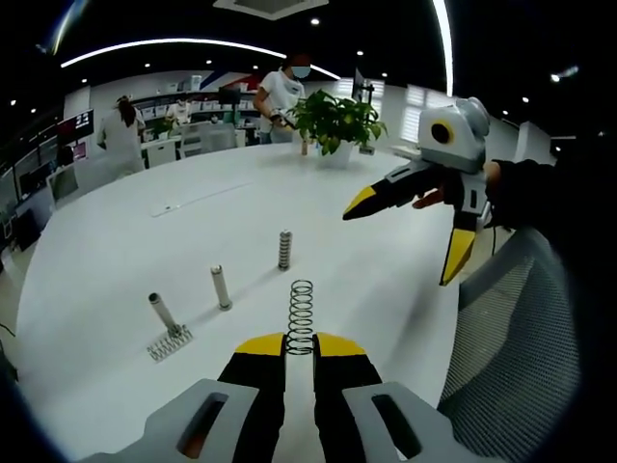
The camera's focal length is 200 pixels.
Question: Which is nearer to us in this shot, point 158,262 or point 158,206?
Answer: Point 158,262.

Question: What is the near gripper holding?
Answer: It is holding a metal coil spring between its yellow-tipped fingers.

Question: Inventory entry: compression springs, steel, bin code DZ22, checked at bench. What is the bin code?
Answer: Bin code DZ22

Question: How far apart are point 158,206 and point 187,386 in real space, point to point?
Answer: 17.2 inches.

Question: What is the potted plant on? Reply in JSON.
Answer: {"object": "potted plant", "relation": "on", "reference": "white table"}

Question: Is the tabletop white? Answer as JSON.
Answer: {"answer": "yes"}

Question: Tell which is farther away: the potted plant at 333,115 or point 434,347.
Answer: The potted plant at 333,115.

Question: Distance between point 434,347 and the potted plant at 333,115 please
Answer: 29.9 inches.

